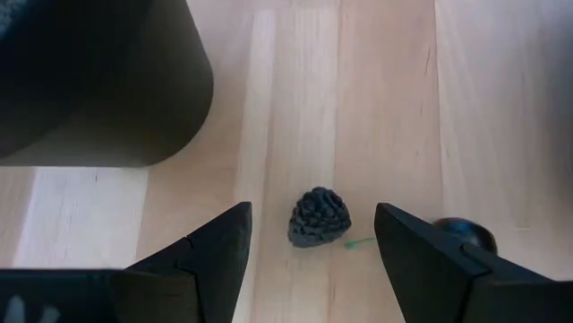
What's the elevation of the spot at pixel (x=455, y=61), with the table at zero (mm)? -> 0
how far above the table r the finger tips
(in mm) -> 22
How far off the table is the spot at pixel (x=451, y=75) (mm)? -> 0
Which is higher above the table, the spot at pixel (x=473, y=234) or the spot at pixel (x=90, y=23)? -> spot at pixel (x=90, y=23)
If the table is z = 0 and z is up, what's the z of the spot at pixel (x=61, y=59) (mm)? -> 87
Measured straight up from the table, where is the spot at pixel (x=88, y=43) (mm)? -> 85
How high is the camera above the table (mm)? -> 134
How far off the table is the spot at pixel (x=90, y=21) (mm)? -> 88
